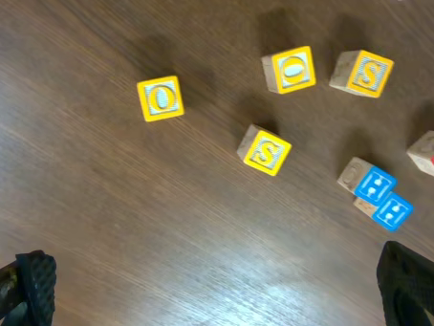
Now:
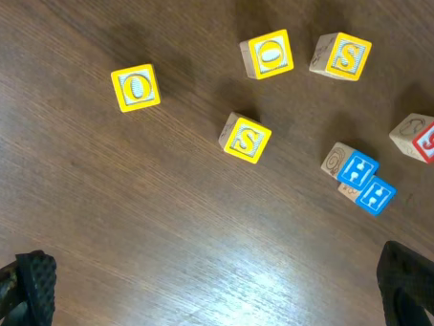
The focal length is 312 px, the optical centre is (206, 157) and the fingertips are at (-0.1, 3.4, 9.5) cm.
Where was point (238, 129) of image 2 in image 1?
[258, 142]
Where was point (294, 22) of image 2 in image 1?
[316, 38]
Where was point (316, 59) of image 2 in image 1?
[337, 75]
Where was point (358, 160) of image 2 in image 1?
[376, 175]
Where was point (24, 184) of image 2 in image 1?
[45, 189]
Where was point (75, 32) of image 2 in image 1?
[104, 43]
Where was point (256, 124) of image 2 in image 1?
[276, 138]
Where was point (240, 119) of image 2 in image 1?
[261, 132]
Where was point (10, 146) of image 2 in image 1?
[34, 151]
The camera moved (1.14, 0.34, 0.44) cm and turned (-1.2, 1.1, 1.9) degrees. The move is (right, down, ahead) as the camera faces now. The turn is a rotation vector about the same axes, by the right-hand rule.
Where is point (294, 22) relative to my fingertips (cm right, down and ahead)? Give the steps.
Match in image 1: (316, 38)
Lens distortion: small
Corrected for the turn = (316, 38) rotated by (1.2, -1.1, -1.9) degrees = (306, 28)
Disparity in x = 306 − 294 = 12 px
Pixels from centre = 306 − 206 = 100 px
Depth = (focal length × move right − pixels from centre × move ahead) / disparity = (312 × 1.14 − 100 × 0.44) / 12 = (355.68 − 44) / 12 = 311.68 / 12 = 26.0 cm
Right of the camera ≈ 7.4 cm
Down from the camera ≈ -11.4 cm
From the fingertips = (right, down, depth) − fingertips = (7.4, -11.4, 26.0) − (-0.1, 3.4, 9.5) = (7.5, -14.8, 16.5) cm
Is that point where the fingertips would close? no
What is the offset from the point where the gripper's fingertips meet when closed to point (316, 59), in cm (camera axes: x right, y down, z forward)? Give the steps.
Match in image 1: (337, 75)
Lens distortion: small
Corrected for the turn = (337, 75) rotated by (1.2, -1.1, -1.9) degrees = (328, 64)
Disparity in x = 328 − 316 = 12 px
Pixels from centre = 328 − 206 = 122 px
Depth = (focal length × move right − pixels from centre × move ahead) / disparity = (312 × 1.14 − 122 × 0.44) / 12 = (355.68 − 53.68) / 12 = 302 / 12 = 25.2 cm
Right of the camera = (x − centre x) × depth / focal length = (316 − 206) × 25.2 / 312 = 8.9 cm
Down from the camera = (y − centre y) × depth / focal length = (59 − 157) × 25.2 / 312 = -7.9 cm
From the fingertips = (right, down, depth) − fingertips = (8.9, -7.9, 25.2) − (-0.1, 3.4, 9.5) = (9.0, -11.3, 15.7) cm
Is that point where the fingertips would close? no
